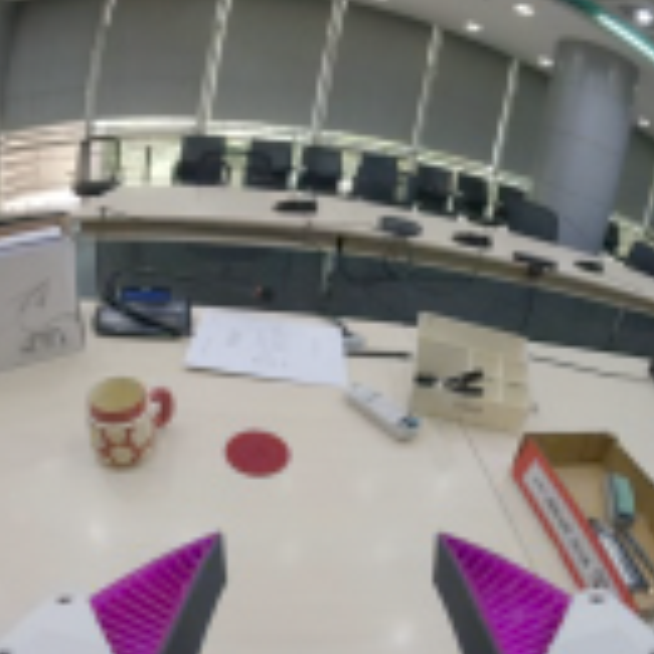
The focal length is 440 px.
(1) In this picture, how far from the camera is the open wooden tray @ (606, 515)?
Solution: 21.3 in
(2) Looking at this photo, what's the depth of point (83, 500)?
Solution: 17.6 in
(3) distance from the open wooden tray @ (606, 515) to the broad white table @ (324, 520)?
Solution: 17.8 in
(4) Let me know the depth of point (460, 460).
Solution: 24.9 in
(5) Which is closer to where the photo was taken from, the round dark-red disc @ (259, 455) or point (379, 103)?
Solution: the round dark-red disc @ (259, 455)
